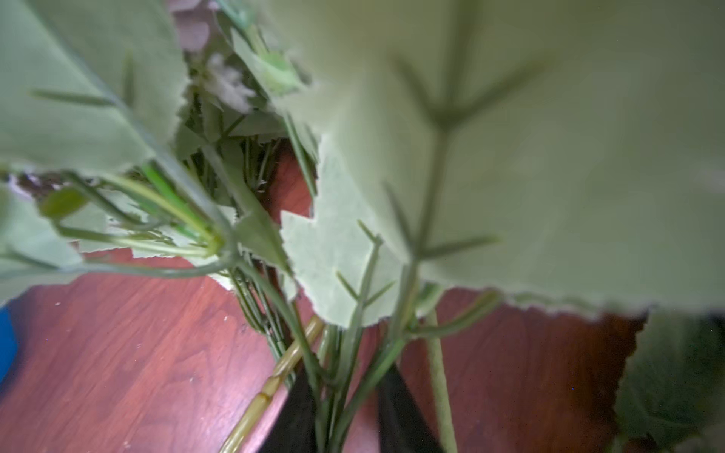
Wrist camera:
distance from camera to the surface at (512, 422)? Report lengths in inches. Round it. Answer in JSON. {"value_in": 5}
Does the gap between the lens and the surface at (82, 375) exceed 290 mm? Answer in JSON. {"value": false}
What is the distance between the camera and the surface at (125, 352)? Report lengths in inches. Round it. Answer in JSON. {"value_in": 6}
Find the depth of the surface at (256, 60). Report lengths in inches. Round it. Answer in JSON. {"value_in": 3}
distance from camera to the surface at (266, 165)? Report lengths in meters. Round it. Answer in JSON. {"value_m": 0.15}
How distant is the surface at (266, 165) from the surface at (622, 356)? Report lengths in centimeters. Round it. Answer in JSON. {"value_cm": 20}
